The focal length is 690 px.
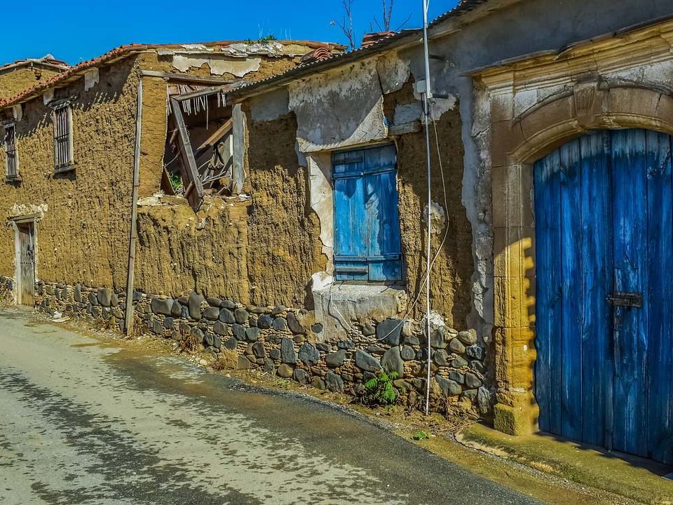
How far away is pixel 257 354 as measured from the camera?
7848 millimetres

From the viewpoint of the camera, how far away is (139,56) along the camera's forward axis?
10275mm

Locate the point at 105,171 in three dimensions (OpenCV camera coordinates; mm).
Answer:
(-3663, -1285, 11144)

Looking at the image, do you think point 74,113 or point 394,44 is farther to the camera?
point 74,113

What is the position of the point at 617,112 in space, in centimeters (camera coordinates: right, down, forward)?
(181, -90, 440)

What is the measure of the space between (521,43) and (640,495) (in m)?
3.17

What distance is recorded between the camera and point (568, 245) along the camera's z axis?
197 inches

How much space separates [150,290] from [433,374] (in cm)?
536

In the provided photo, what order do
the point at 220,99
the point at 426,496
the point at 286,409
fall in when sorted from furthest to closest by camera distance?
1. the point at 220,99
2. the point at 286,409
3. the point at 426,496

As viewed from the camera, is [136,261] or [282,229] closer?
[282,229]

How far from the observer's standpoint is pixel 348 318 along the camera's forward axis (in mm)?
6714

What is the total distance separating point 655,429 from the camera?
449 cm

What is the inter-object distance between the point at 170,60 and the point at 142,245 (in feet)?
9.24

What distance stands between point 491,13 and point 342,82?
1853 millimetres

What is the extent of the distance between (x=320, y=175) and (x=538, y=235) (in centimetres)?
263

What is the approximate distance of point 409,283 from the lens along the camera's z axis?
20.1 feet

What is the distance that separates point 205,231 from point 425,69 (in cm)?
406

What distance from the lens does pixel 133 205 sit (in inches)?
405

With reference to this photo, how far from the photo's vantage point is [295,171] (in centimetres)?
736

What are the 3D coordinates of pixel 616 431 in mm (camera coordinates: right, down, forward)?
(1938, 1235, 4746)

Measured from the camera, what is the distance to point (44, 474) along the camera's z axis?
4724mm

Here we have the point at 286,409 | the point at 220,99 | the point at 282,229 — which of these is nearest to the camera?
the point at 286,409

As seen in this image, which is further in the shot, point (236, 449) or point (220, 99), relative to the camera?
point (220, 99)
